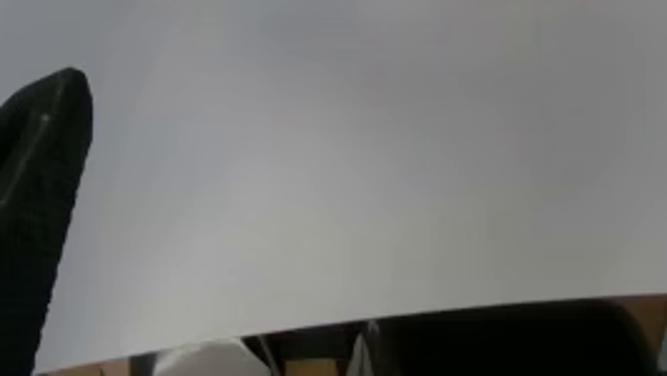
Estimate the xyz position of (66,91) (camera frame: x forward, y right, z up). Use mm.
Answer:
(111, -37, 13)

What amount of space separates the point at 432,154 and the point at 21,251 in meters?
0.239

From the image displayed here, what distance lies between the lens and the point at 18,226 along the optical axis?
0.095 m

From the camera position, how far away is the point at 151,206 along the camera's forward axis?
1.034 feet

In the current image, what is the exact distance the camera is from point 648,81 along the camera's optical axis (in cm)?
31.7

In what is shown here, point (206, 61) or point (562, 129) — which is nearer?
point (206, 61)

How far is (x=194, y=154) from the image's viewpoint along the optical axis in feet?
1.005

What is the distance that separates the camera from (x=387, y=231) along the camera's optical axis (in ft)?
1.106

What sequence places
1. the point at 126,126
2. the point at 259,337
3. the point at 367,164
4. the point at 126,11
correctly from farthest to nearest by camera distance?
the point at 259,337, the point at 367,164, the point at 126,126, the point at 126,11

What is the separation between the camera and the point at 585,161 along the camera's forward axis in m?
0.332

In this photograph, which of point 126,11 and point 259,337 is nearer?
point 126,11

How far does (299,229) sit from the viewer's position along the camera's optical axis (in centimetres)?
33.0

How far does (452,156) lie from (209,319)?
123mm

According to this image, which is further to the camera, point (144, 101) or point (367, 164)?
point (367, 164)

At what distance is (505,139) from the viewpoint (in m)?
0.322

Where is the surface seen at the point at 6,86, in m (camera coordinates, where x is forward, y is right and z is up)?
(0.282, -0.115, 0.036)

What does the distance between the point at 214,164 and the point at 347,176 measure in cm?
5.2

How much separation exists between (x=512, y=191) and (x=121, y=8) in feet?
0.560

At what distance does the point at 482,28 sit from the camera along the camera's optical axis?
0.295m

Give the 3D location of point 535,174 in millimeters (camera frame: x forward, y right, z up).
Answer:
(332, 82, 6)

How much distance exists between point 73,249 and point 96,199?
25 mm

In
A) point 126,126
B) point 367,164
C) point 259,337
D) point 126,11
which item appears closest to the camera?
point 126,11

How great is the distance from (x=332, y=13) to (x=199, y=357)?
179 millimetres
